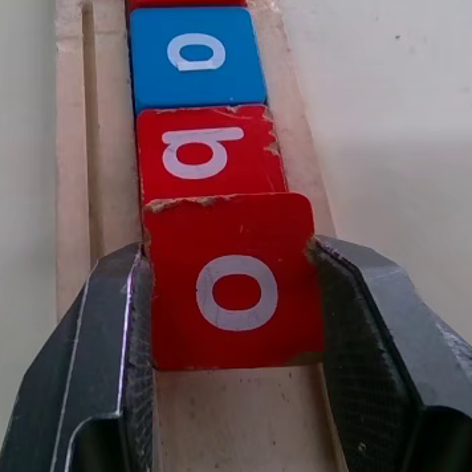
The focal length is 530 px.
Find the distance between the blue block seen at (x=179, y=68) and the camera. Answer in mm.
128
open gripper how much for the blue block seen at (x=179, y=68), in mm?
31
